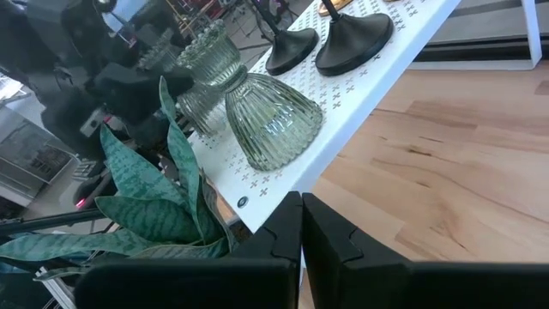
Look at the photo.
> Estimate, in the real 3D scene, the distance from point <87, 48> to point <299, 97>. Report lengths in millimetres. Answer in JSON.
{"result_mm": 213}
> Tell me how far it is between point <299, 182> and point <372, 254>. Report lengths in millimetres. Answer in JSON.
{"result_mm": 119}
> Camera-wise, point <87, 48> or point <299, 97>, which is closer? Answer in JSON.
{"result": "point <299, 97>"}
> Determine the additional camera distance of point <407, 222> over point <280, 105>. Report lengths in millimetres. Answer in JSON.
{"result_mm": 83}
> If you measured straight from point <407, 222> to point <280, 105> with a ruler, what would you get, in millimetres? Answer in JSON.
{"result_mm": 182}
> How far does the camera sit from point <372, 254>, in millimetres? Answer in JSON.
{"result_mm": 60}
> Would you say point <299, 182> or point <144, 86> is farther from the camera? Answer in JSON.
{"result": "point <144, 86>"}
